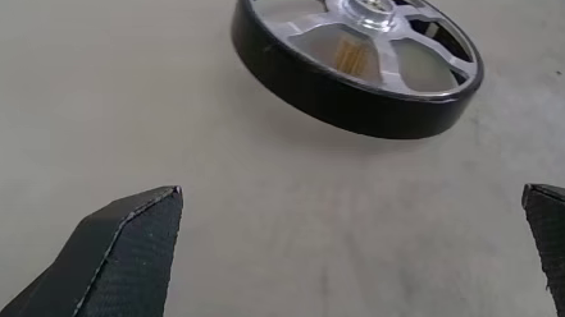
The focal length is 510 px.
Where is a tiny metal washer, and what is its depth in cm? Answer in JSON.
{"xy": [360, 96], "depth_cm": 13.0}
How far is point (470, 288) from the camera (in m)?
0.13
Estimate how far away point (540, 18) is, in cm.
21.0
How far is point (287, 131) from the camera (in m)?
0.16
